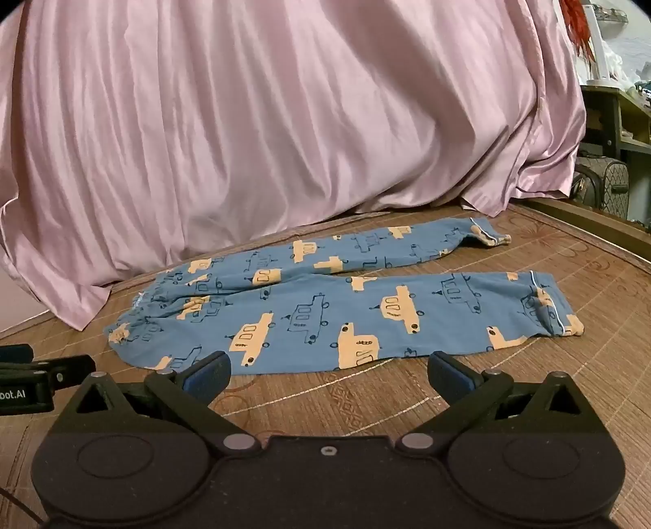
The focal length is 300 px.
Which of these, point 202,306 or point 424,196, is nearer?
point 202,306

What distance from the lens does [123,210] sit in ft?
1.69

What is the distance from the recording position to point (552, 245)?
0.40 meters

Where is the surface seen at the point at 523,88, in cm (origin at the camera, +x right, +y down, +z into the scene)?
(46.7, -47.8, 51.1)

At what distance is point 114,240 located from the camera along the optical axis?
515 mm

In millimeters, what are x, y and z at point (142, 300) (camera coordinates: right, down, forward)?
(-320, 27, 441)

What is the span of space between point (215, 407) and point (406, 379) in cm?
17.5

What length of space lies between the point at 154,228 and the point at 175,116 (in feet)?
0.79

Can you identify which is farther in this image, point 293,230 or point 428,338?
point 293,230

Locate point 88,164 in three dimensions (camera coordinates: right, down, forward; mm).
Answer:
(-499, -246, 433)

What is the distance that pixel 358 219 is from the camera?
0.64m

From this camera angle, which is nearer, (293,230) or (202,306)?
(202,306)

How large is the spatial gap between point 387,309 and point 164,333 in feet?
0.96

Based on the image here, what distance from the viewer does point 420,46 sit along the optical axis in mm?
433

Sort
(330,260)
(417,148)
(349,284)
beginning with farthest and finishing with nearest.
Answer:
1. (417,148)
2. (330,260)
3. (349,284)

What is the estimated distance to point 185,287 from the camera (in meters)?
0.44

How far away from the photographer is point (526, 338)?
25.7 centimetres

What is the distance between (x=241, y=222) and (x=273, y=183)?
103 millimetres

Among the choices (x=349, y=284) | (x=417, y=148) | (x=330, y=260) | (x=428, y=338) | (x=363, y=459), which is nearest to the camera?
(x=363, y=459)

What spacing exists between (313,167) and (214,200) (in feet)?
0.70

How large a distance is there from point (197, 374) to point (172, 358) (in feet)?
0.86

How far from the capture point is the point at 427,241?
49.0 cm

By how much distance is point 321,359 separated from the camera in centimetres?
28.9
